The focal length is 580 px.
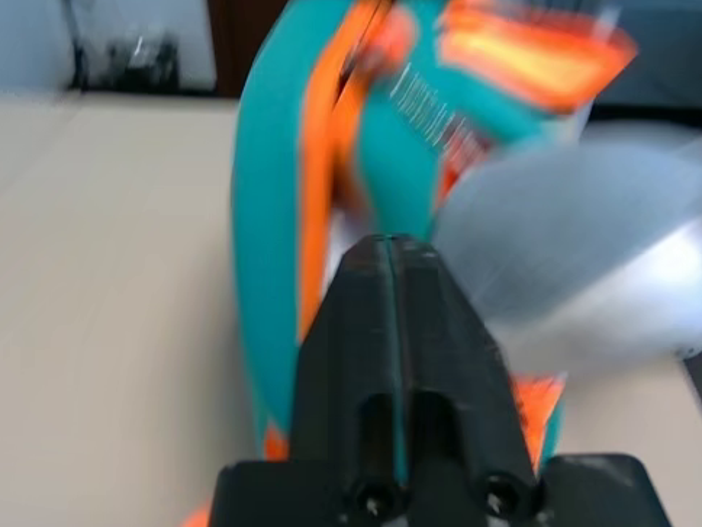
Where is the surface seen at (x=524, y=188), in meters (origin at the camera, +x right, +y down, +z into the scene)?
(0.040, -0.017, 0.131)

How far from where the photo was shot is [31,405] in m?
0.362

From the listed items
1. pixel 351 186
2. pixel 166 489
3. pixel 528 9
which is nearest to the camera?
pixel 351 186

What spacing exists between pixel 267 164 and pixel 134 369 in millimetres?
249

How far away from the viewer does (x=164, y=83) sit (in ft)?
6.945

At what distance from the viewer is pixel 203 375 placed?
1.273 ft

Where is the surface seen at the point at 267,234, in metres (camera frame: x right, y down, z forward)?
(-0.029, -0.010, 0.196)

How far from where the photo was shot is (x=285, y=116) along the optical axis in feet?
0.636

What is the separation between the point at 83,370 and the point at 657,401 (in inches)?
15.15

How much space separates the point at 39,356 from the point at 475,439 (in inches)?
15.53

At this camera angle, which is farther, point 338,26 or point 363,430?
point 338,26

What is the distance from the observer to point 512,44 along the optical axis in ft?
0.713

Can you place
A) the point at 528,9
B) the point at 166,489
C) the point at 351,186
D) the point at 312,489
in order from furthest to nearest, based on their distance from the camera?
the point at 528,9 > the point at 166,489 > the point at 351,186 > the point at 312,489

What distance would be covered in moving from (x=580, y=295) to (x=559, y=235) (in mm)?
14

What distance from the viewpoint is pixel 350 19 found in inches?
8.17

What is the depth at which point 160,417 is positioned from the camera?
0.363 meters

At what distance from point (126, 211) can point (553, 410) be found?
15.79 inches

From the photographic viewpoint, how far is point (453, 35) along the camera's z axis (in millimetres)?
215

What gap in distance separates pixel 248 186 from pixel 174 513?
0.701ft

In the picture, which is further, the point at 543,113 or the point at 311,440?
the point at 543,113

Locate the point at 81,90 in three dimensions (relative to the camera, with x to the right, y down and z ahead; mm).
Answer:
(-1049, -673, 2184)

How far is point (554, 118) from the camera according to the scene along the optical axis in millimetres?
216

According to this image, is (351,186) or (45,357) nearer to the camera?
(351,186)
